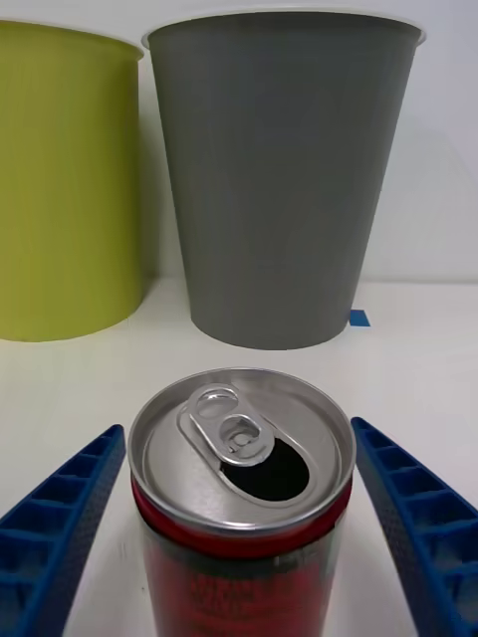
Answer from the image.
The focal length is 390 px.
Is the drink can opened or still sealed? The drink can has been opened.
From where this photo was taken, how far away is the can at pixel 239,468? A rough figure will do. 9 cm
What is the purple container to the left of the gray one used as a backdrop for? The container to the left of the gray one is yellow-green, not purple.
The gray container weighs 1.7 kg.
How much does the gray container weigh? 1.7 kg
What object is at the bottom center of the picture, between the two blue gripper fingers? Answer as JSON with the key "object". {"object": "drink can"}
